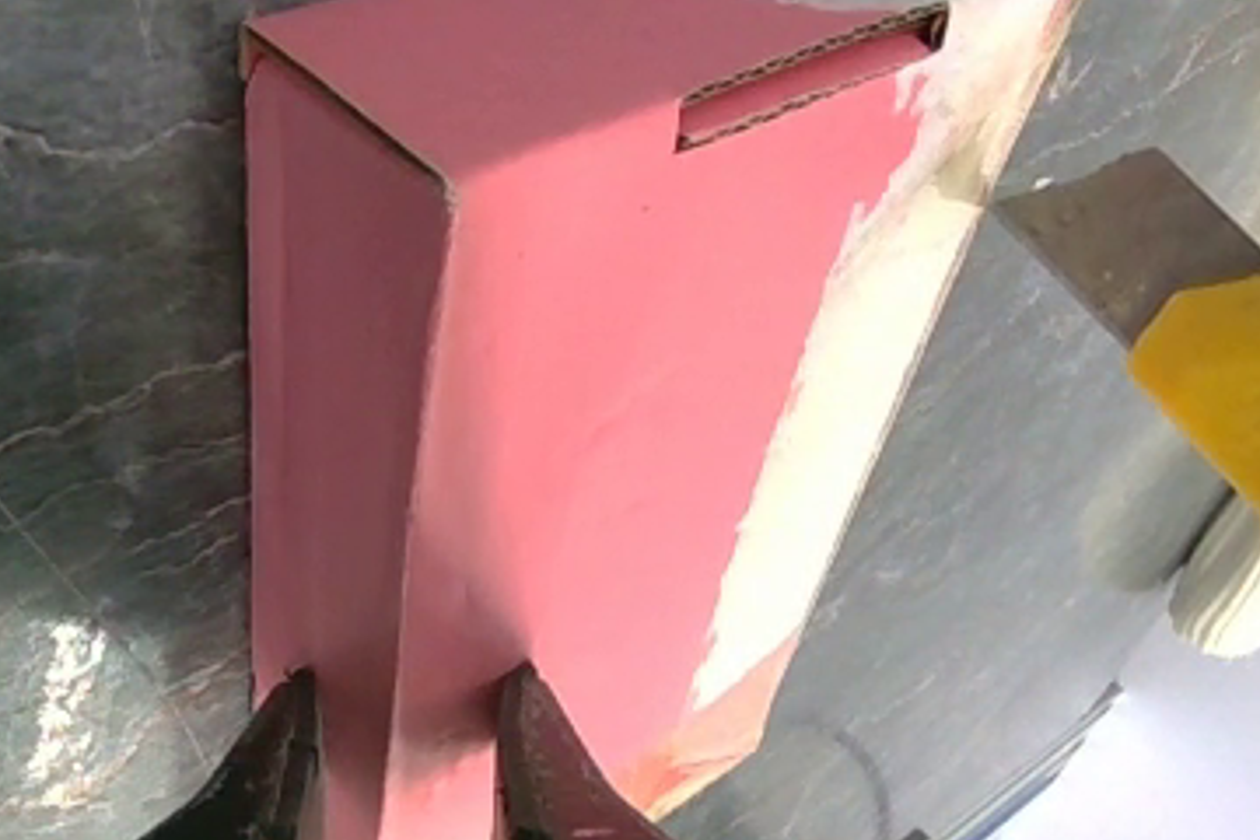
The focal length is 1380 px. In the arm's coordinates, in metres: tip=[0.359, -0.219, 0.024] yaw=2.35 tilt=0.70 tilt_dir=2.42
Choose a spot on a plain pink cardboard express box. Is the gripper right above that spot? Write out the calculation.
Plain pink cardboard express box: at (621, 197)
Spot straight below the gripper: (406, 711)
Gap right in the image: about 0.014 m
Gap up in the image: about 0.064 m
Image right, in the arm's axes = (cos(yaw), sin(yaw)) = (cos(2.35), sin(2.35)) = (-0.703, 0.711)
Image up, in the arm's axes = (-sin(yaw), cos(yaw)) = (-0.711, -0.703)
Move = gap right * image right + gap up * image up = 0.014 * (-0.703, 0.711) + 0.064 * (-0.711, -0.703) = (-0.055, -0.035) m
Goal = tip + move = (0.359, -0.219) + (-0.055, -0.035) = (0.304, -0.254) m
Length of the move = sqrt((-0.055)^2 + (-0.035)^2) = 0.065 m
Lined up (within 0.02 m)? 0.065 >= 0.02, so no
